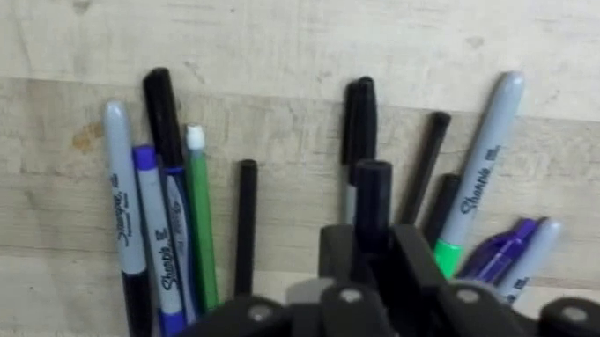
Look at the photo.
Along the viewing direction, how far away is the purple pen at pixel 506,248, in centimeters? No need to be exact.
33 cm.
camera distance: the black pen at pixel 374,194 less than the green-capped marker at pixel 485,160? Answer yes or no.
Yes.
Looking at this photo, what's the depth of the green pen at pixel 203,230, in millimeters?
310 mm.
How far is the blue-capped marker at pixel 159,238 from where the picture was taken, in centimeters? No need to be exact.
31 cm.
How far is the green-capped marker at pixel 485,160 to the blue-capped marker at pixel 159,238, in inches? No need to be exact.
6 in.
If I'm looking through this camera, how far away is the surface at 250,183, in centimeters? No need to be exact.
30 cm.
